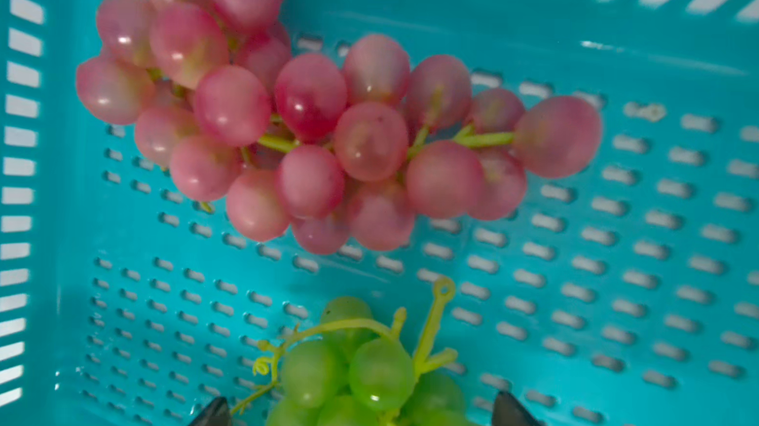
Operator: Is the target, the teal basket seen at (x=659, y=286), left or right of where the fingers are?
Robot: right
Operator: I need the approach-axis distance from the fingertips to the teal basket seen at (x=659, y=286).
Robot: 23 millimeters
